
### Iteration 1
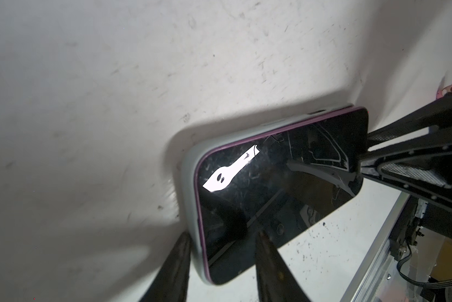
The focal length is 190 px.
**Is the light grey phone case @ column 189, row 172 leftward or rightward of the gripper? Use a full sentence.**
To grasp the light grey phone case @ column 189, row 172, the jaws have to slide left.

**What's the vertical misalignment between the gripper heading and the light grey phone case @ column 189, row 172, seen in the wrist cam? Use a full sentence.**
In the wrist view, the vertical jog that puts the tool tip in line with the light grey phone case @ column 189, row 172 is 3.7 centimeters up.


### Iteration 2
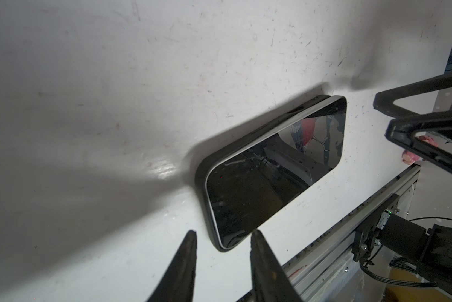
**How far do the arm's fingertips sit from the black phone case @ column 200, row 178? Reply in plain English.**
Straight-line range from the fingertips to the black phone case @ column 200, row 178: 3.3 centimeters.

